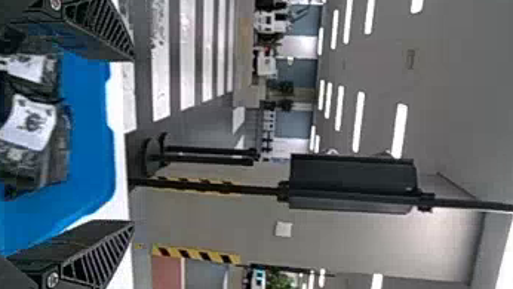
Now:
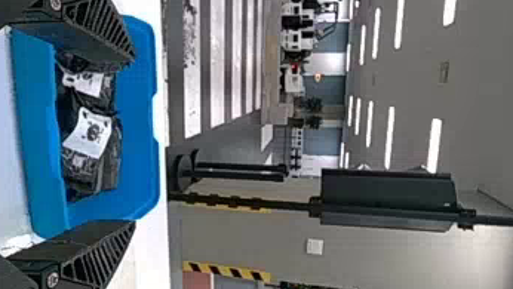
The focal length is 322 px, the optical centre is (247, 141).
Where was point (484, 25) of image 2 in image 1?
[449, 14]
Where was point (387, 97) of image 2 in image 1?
[357, 81]
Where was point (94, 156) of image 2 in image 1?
[35, 148]
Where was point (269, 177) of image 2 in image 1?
[239, 161]
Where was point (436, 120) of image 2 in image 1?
[402, 106]
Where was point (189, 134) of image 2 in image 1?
[157, 116]
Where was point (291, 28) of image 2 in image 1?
[264, 10]
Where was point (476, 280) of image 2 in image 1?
[432, 258]
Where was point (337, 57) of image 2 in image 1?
[309, 40]
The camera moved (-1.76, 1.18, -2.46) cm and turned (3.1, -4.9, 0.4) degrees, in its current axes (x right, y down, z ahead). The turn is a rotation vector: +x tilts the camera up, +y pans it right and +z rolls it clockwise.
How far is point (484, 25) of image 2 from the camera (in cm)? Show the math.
Same point in image 1: (449, 14)
Lens distortion: small
With the camera's turn undone = (449, 14) rotated by (-3.1, 4.9, -0.4) degrees = (484, 25)
Disparity in x = 484 - 484 = 0 px, too small to triangulate
Estimated depth: about 316.4 cm
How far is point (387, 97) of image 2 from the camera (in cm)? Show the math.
Same point in image 1: (357, 81)
Lens distortion: small
With the camera's turn undone = (357, 81) rotated by (-3.1, 4.9, -0.4) degrees = (387, 96)
Disparity in y = 96 - 97 = -1 px, too small to triangulate
Estimated depth: about 689.8 cm
